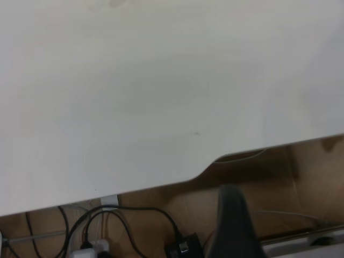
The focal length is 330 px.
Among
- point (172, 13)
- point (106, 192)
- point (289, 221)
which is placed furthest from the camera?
point (289, 221)

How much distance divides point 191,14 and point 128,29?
9.5 centimetres

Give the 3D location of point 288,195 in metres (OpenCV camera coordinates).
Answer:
(0.431, 0.237, 1.267)

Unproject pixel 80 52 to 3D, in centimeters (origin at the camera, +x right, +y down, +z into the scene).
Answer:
(-13.6, -11.5, 47.8)

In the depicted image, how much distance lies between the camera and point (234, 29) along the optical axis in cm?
47.9

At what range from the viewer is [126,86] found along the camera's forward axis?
0.466 m

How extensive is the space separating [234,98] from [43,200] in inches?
11.39

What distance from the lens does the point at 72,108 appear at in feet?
1.513

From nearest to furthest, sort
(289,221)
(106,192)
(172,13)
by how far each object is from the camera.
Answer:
(106,192) → (172,13) → (289,221)

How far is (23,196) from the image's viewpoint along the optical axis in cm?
43.6

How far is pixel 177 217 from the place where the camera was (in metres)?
1.300

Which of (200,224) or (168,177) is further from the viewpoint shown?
(200,224)

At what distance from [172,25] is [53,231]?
1.128 meters

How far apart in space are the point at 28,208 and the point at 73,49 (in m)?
0.228

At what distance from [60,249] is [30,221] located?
0.548ft

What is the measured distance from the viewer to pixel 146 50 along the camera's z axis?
0.477m

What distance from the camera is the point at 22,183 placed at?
0.440 m

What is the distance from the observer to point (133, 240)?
4.281 feet

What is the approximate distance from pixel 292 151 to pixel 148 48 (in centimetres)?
98.0

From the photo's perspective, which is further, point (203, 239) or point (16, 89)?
point (203, 239)

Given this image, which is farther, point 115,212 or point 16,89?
point 115,212

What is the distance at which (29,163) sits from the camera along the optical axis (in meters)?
0.446

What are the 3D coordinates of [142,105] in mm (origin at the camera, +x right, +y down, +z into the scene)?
(-47, -38, 460)
